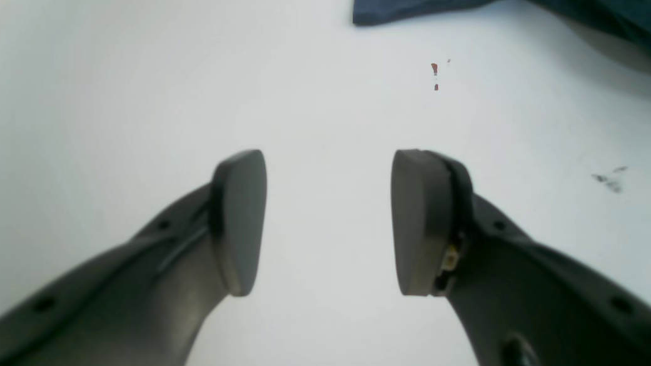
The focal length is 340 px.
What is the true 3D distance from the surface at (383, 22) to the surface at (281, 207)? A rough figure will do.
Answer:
About 16 centimeters
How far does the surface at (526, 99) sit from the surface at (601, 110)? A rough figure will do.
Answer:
About 4 centimeters
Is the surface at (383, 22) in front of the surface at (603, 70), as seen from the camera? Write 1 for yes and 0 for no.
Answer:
0
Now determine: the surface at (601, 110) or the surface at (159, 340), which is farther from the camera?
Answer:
The surface at (601, 110)
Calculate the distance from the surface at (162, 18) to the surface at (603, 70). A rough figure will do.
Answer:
About 36 centimeters
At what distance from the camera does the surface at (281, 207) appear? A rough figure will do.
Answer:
About 22 centimeters
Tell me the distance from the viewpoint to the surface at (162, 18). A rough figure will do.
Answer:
About 33 centimeters
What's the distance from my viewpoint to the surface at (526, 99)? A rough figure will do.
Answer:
About 21 centimeters
